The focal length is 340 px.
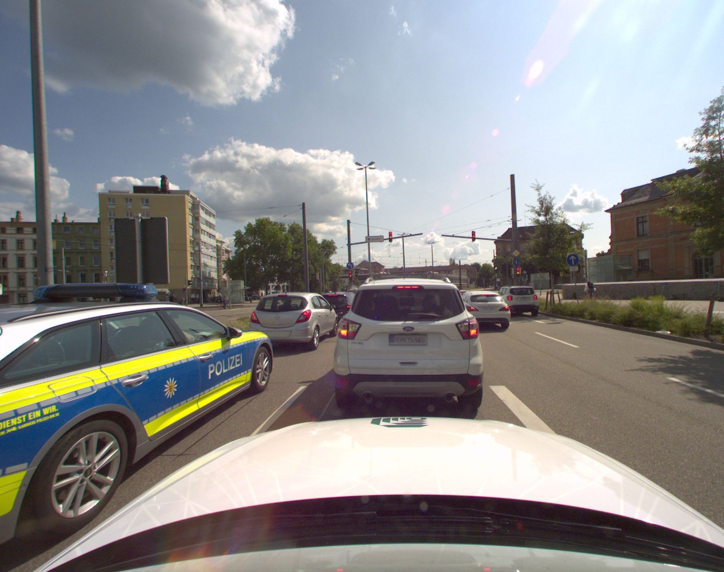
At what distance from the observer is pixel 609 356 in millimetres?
6971

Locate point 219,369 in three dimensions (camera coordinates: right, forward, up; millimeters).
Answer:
(-1586, 4024, -930)

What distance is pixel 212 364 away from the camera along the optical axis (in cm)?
395

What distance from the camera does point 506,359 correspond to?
692 centimetres

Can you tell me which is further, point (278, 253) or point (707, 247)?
point (278, 253)

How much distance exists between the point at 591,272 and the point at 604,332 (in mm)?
32230

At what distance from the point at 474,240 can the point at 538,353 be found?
21.2 meters

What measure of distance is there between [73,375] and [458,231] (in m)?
29.9

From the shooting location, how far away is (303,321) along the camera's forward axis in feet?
28.2

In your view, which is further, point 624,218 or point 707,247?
point 624,218

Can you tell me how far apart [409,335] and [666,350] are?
752 centimetres

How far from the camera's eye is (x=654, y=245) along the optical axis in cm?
3757

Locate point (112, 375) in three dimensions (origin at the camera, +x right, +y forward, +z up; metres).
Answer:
(-1.83, 2.72, -0.66)

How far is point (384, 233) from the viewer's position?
2803 cm

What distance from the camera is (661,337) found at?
356 inches

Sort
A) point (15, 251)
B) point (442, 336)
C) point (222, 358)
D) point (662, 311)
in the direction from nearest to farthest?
point (442, 336) → point (222, 358) → point (662, 311) → point (15, 251)

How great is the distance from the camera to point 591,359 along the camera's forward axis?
263 inches

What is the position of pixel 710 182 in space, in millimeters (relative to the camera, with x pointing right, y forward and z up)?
(9227, 8149, 2714)

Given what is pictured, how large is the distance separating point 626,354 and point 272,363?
7497 millimetres

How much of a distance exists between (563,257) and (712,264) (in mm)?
36466

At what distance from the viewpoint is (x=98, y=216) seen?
73294mm

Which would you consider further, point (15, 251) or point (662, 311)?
point (15, 251)

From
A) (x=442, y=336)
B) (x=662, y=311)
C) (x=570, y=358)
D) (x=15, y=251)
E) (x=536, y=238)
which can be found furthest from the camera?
(x=15, y=251)
